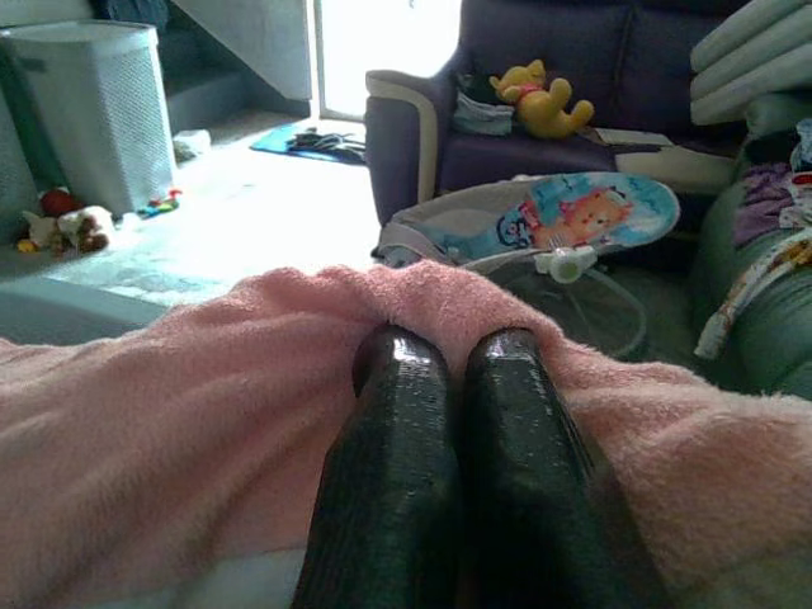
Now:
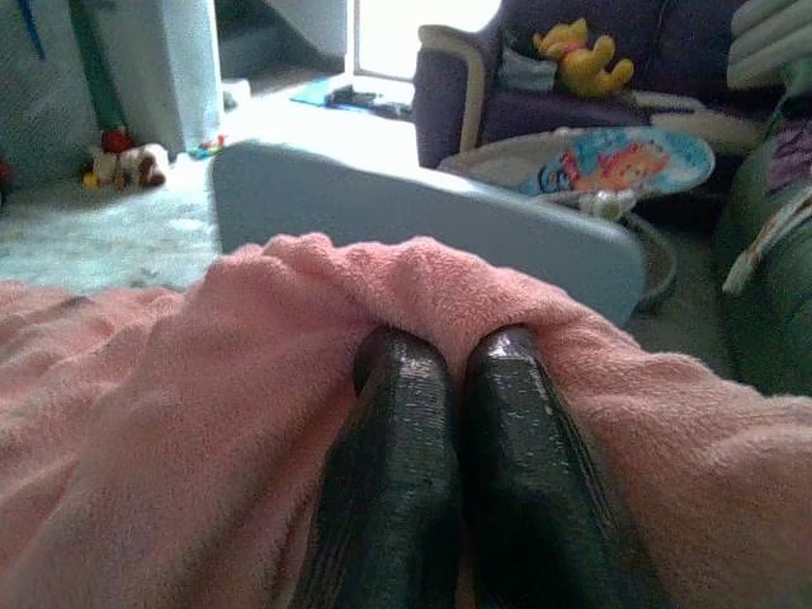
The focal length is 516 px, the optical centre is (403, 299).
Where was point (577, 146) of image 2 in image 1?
[537, 193]
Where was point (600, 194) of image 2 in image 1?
[558, 251]
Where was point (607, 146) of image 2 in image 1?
[568, 192]
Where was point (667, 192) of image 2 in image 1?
[630, 244]
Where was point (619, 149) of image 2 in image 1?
[581, 195]
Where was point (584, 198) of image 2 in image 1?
[539, 256]
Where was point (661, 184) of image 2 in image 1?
[624, 235]
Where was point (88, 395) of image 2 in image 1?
out of view
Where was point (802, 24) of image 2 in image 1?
[760, 62]
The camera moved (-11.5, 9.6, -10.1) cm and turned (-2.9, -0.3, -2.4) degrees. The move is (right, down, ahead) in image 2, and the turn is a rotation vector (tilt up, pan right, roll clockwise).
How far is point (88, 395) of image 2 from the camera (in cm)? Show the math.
Match in image 1: out of view, so can't triangulate
Depth by eye ≈ 12.5 cm
